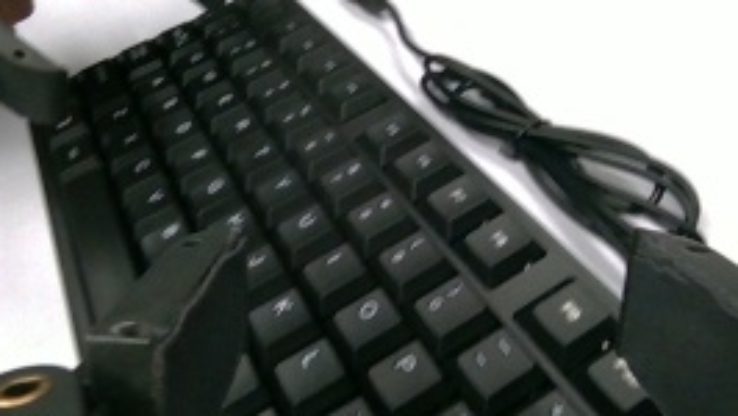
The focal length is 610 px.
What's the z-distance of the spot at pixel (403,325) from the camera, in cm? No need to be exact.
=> 15 centimetres
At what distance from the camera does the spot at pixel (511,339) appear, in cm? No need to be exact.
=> 14 centimetres
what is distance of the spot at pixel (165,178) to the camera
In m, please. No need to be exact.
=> 0.21 metres
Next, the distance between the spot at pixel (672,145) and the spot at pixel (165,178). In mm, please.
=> 174 millimetres
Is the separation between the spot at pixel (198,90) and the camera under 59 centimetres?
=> Yes
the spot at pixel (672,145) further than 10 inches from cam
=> No
